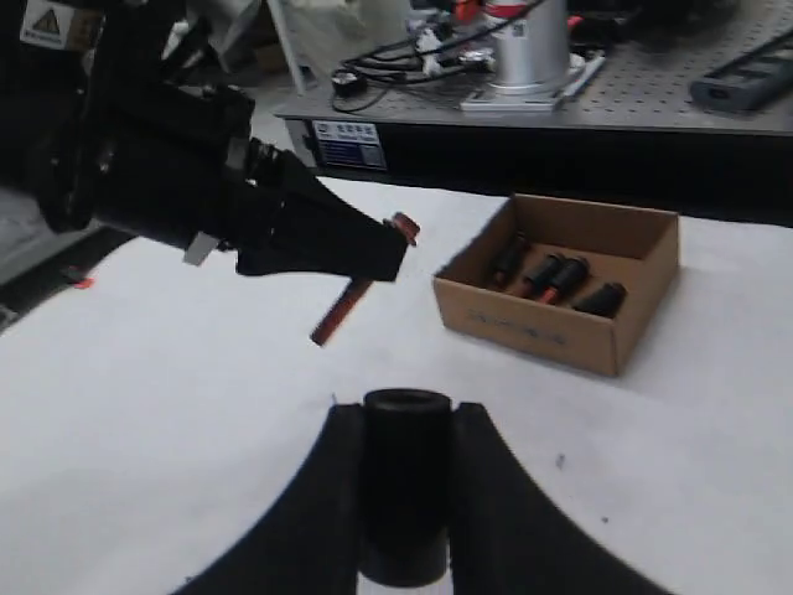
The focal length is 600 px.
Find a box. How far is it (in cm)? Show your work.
Pixel: (533, 325)
Edge pixels: (465, 245), (662, 301)
Span in the image = √((662 - 465)² + (301 - 245)²) = 205 px
True span ≈ 16.3 cm
Distance = focal length · true span / span in the image = 600 · 16.3 / 205 = 47.7 cm
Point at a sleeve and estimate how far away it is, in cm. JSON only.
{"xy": [405, 485], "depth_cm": 10.2}
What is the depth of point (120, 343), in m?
0.600
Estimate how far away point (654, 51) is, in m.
0.807
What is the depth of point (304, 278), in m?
0.627
